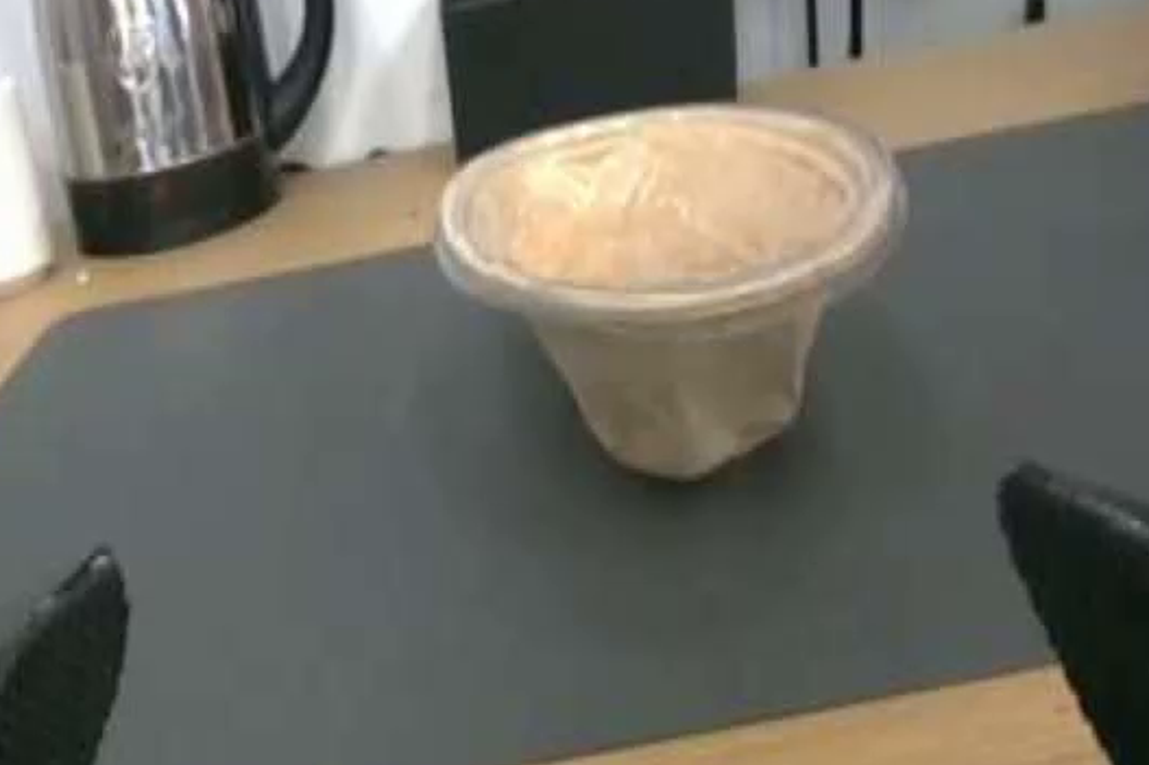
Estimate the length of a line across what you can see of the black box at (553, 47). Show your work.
Real size ~ 19.6 cm
Edges: (448, 69), (733, 12)
Size in the image = sqrt((733 - 448)**2 + (69 - 12)**2) = 291 px
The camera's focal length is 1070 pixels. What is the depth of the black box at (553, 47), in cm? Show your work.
Distance from the camera = focal length * real size / size in the image = 1070 * 19.6 / 291 = 72.1 cm
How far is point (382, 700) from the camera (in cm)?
28.8
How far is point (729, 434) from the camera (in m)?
0.336
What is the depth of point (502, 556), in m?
0.335
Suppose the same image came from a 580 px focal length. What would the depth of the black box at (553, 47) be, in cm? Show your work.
Distance from the camera = focal length * real size / size in the image = 580 * 19.6 / 291 = 39.1 cm
